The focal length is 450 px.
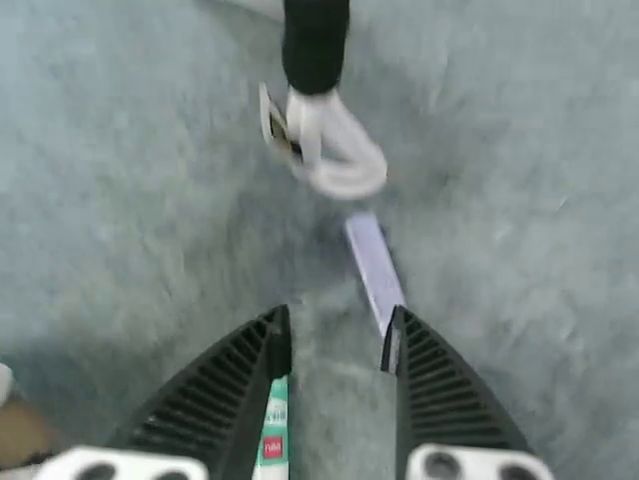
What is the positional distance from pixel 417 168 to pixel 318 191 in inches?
2.28

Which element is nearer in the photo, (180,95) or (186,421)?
(186,421)

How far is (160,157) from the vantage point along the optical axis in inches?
9.93

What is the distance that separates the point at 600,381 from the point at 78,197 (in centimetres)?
28.2

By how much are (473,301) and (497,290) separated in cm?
1.4

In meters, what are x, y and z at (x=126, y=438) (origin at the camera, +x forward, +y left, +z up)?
(0.079, 0.036, -0.035)

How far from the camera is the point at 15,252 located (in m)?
0.232

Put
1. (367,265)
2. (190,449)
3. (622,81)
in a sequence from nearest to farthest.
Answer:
(190,449), (367,265), (622,81)

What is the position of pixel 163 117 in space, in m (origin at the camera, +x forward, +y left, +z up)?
(0.261, 0.096, 0.071)

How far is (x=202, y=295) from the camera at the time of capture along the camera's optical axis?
0.744ft

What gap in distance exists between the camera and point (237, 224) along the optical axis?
23.9 centimetres

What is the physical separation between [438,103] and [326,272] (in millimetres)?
124

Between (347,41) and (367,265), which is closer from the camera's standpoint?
(367,265)

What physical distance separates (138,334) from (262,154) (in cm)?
11.4

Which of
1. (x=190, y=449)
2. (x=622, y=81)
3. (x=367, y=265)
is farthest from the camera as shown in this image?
(x=622, y=81)

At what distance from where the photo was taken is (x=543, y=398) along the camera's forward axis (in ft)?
0.704

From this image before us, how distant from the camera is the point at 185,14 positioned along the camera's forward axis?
0.942 feet

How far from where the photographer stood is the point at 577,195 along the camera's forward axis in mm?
252

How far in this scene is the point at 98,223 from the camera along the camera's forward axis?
0.782ft

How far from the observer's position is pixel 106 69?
271 millimetres

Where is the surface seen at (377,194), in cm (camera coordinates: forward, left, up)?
(24.7, -2.7, 2.5)

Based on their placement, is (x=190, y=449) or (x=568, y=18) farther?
(x=568, y=18)

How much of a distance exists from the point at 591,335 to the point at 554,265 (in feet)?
0.126
